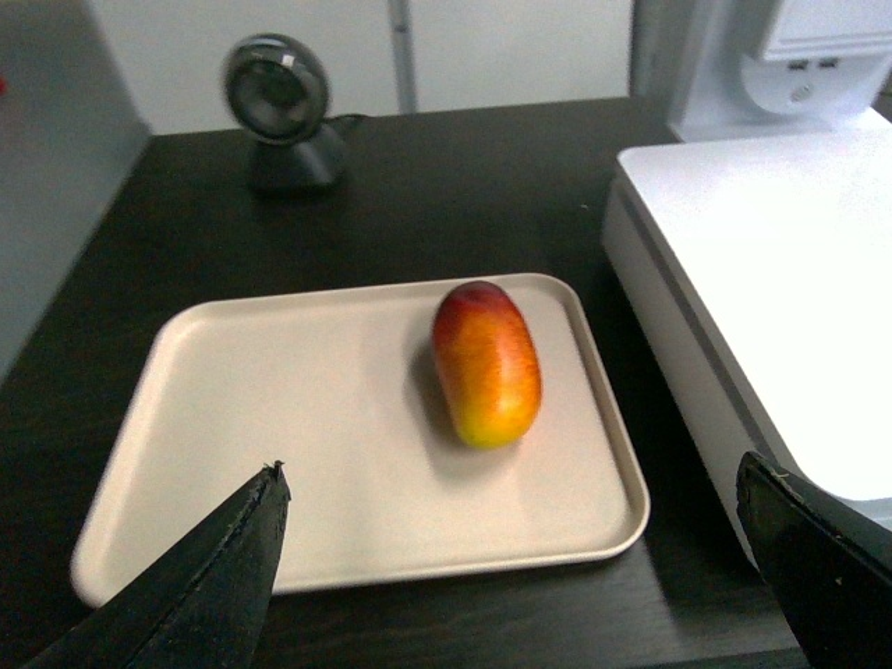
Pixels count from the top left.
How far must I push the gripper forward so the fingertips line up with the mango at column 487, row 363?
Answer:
189 millimetres
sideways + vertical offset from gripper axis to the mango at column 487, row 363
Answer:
right: 7 millimetres, down: 96 millimetres
